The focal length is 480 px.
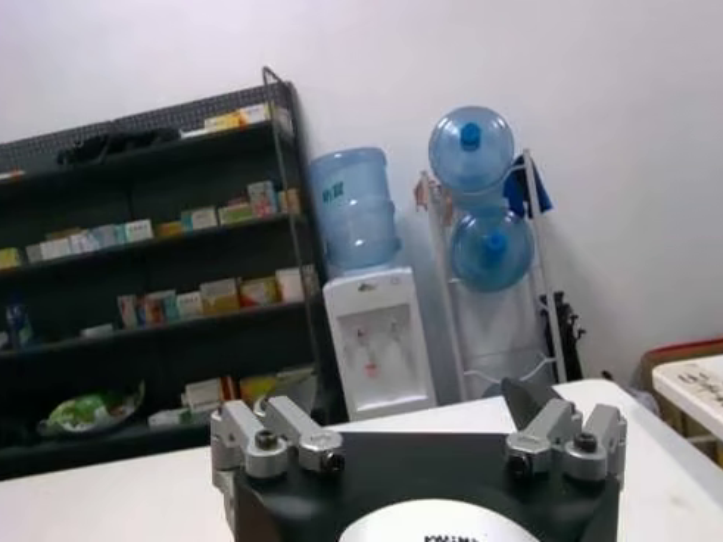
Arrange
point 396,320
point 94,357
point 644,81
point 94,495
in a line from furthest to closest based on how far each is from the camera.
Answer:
1. point 94,357
2. point 644,81
3. point 396,320
4. point 94,495

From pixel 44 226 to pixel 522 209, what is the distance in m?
1.923

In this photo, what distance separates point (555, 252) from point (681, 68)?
2.700 ft

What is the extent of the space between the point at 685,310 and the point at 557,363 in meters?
0.695

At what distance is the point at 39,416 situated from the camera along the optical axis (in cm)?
209.4

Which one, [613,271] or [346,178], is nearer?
[346,178]

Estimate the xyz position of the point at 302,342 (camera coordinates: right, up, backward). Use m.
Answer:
(-0.237, -0.290, -1.978)

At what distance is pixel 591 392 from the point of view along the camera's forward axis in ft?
1.858

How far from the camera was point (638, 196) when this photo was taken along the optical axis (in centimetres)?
180.7

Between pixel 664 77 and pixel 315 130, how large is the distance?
134.9 centimetres

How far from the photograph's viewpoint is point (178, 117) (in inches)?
77.55

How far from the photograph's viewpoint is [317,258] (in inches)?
76.83

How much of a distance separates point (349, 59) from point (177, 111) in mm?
721

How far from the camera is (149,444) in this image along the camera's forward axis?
2.033m

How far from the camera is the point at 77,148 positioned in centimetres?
177.8

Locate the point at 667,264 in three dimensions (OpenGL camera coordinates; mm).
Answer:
(1201, 26, -1818)

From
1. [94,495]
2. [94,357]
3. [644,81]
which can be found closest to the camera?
[94,495]

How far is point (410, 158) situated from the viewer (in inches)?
74.88

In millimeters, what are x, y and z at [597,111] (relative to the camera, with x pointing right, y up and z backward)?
(903, 611, -1794)

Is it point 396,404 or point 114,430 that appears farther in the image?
point 114,430

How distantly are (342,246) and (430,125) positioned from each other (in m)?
0.630

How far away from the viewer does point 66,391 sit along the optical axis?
2115mm

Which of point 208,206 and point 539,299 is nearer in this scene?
point 539,299
